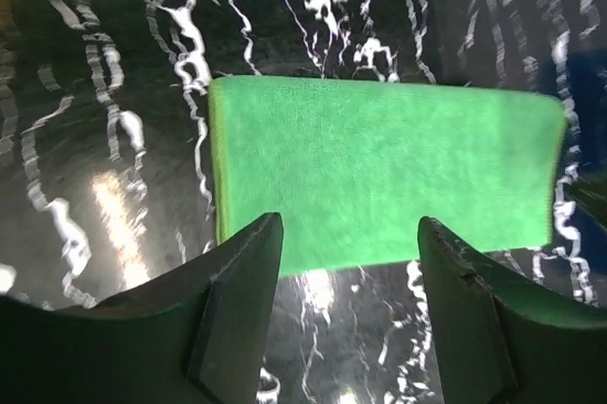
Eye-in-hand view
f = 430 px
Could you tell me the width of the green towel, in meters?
0.143
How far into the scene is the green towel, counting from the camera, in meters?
0.329
